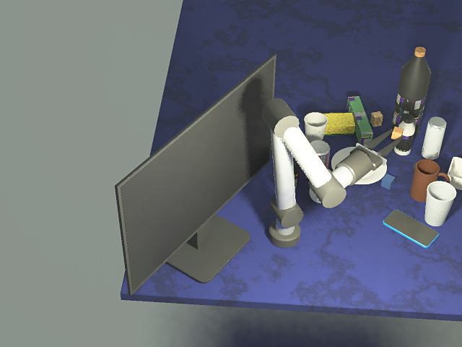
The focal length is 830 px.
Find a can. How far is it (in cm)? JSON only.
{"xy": [433, 138], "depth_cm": 248.0}
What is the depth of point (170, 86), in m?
2.800
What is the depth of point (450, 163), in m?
2.535
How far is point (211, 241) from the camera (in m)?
2.286
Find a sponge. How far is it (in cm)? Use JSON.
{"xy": [340, 124], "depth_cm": 259.9}
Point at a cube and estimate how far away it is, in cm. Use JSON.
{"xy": [388, 181], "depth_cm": 243.4}
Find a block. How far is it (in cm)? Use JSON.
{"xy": [376, 118], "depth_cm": 263.3}
